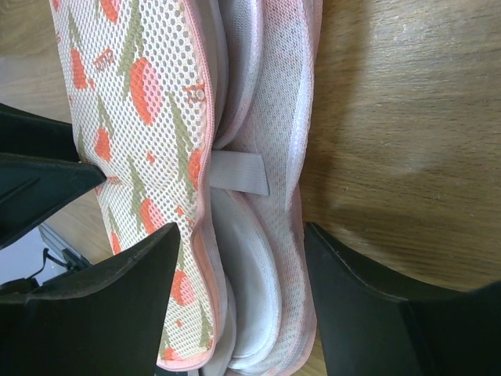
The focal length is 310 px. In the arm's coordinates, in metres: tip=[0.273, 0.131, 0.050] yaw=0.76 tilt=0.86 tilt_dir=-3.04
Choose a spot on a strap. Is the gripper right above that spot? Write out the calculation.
Strap: at (237, 171)
Spot straight below the gripper: (251, 224)
Offset right in the picture ≈ -0.011 m
Offset up in the picture ≈ 0.025 m
Picture right, in the arm's axes = (cos(yaw), sin(yaw)) = (cos(0.76), sin(0.76)) = (0.725, 0.689)
Picture up, in the arm's axes = (-sin(yaw), cos(yaw)) = (-0.689, 0.725)
Move = offset right × picture right + offset up × picture up = -0.011 × (0.725, 0.689) + 0.025 × (-0.689, 0.725) = (-0.025, 0.011) m
Goal = tip + move = (0.273, 0.131) + (-0.025, 0.011) = (0.248, 0.142) m
Distance to move = √((-0.025)² + 0.011²) = 0.027 m
Lined up (within 0.02 m)? 0.027 ≥ 0.02, so no
